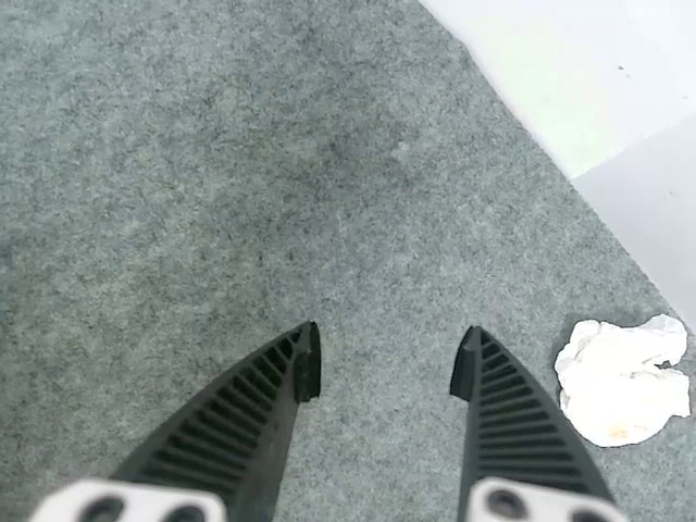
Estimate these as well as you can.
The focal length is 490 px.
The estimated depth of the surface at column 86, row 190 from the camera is 23.6 cm.
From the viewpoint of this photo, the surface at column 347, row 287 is 25.5 cm away.
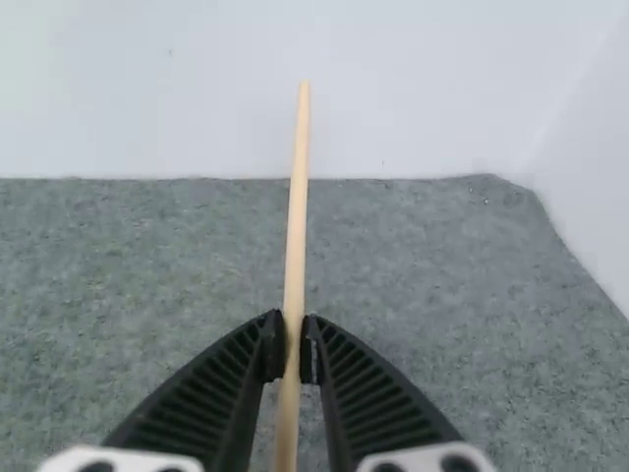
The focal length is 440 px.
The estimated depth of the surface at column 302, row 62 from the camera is 39.0 cm.
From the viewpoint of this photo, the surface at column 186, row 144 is 42.0 cm away.
